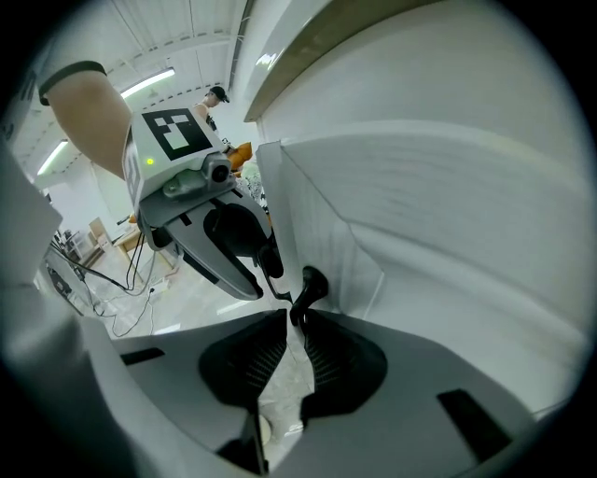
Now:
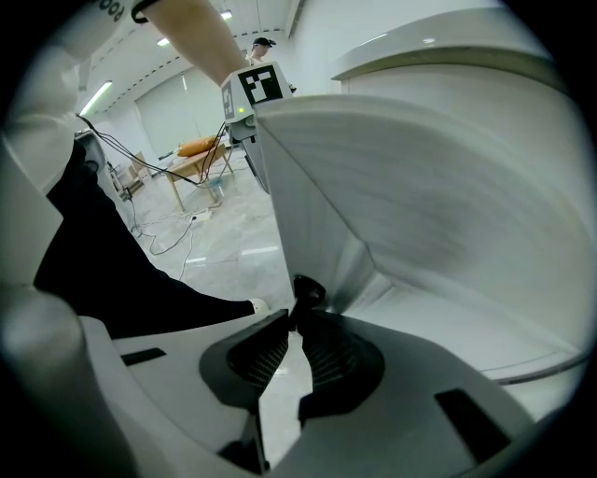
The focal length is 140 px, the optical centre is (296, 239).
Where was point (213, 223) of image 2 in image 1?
[171, 294]
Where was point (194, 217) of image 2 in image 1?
[152, 289]
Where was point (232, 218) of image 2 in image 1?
[190, 285]
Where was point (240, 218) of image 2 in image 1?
[198, 284]
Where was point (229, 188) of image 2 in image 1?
hidden
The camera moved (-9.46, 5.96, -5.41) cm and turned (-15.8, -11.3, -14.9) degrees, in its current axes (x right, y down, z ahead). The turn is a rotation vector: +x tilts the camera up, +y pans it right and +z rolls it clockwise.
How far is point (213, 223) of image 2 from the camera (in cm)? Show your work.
Match in image 1: (171, 294)
Lens distortion: too large to triangulate
Estimated depth ≈ 109.8 cm
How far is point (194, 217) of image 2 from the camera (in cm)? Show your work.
Match in image 1: (152, 289)
Lens distortion: too large to triangulate
Estimated depth ≈ 116.5 cm
